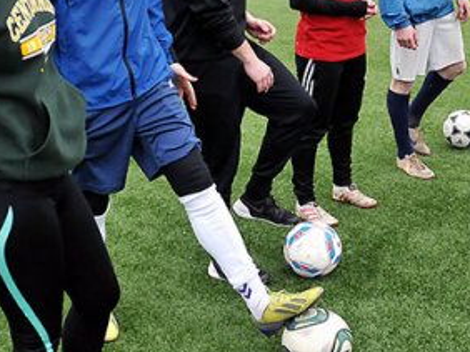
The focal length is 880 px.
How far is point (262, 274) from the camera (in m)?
4.016
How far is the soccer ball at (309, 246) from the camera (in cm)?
399.6
